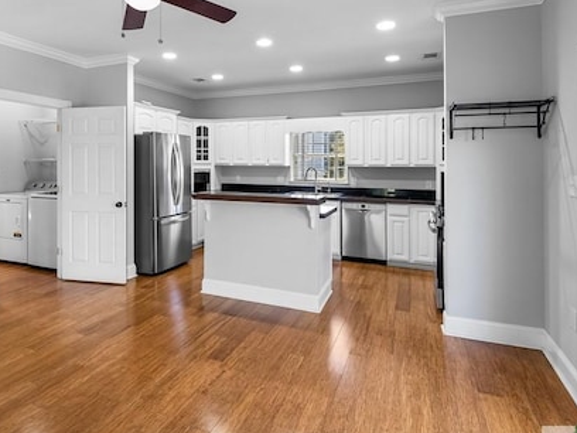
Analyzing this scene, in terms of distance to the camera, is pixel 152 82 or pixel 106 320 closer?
pixel 106 320

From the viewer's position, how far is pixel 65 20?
323cm

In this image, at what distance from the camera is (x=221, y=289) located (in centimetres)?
416

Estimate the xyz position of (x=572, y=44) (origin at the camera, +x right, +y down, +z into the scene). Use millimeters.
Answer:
(1683, -1049, 2543)

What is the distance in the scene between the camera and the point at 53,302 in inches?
149

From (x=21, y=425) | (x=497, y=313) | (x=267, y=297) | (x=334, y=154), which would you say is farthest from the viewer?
(x=334, y=154)

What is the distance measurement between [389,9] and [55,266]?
4.87 m

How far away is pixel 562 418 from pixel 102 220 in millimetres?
4244

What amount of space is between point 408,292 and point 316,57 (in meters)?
2.97

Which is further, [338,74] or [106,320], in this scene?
[338,74]

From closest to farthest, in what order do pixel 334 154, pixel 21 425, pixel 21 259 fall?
pixel 21 425
pixel 21 259
pixel 334 154

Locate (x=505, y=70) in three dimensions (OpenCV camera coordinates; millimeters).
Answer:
(1639, -1139, 3187)

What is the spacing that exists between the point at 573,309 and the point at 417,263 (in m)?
2.83

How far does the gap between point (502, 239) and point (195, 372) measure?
2.49 meters

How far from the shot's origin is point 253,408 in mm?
2310

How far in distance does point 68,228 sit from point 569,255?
4696mm

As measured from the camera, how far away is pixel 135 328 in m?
3.24

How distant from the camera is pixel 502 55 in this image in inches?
125

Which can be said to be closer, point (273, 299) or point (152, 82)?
point (273, 299)

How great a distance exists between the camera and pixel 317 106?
254 inches

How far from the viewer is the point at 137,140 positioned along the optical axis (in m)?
4.65

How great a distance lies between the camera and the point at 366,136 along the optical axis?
587 centimetres

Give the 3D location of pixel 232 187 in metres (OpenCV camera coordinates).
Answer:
(-1.03, -0.54, 6.96)
